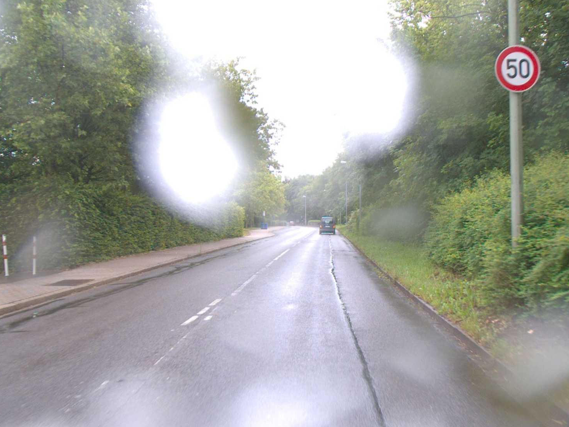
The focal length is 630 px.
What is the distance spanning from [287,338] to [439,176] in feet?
43.5

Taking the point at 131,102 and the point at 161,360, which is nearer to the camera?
the point at 161,360

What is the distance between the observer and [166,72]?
23654mm

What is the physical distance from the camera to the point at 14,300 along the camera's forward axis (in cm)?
1176

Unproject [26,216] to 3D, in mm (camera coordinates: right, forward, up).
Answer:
(-7614, 18957, -94)

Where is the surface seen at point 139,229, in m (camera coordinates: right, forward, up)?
(-5.86, 25.66, -0.62)

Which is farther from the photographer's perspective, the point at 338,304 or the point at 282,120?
the point at 282,120

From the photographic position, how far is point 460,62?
816cm

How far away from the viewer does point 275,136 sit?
41.4 m

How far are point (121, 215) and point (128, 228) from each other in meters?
0.89

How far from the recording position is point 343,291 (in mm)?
12997

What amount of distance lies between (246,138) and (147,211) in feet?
46.4

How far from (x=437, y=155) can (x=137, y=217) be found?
12.6 m

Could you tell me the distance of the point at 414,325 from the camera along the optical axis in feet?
29.3

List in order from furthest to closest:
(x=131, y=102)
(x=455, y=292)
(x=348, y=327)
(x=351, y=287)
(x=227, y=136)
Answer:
(x=227, y=136), (x=131, y=102), (x=351, y=287), (x=455, y=292), (x=348, y=327)

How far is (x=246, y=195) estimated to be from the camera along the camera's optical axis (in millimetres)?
78592

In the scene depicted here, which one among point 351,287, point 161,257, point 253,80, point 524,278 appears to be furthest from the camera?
point 253,80

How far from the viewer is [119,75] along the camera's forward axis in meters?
17.9

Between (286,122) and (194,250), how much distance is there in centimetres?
1542

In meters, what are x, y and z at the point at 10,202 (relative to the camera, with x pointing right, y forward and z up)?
(-8.15, 19.11, 0.33)

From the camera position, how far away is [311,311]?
33.7 feet

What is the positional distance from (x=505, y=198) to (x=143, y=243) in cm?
1843

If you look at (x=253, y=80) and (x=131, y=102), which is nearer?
(x=131, y=102)
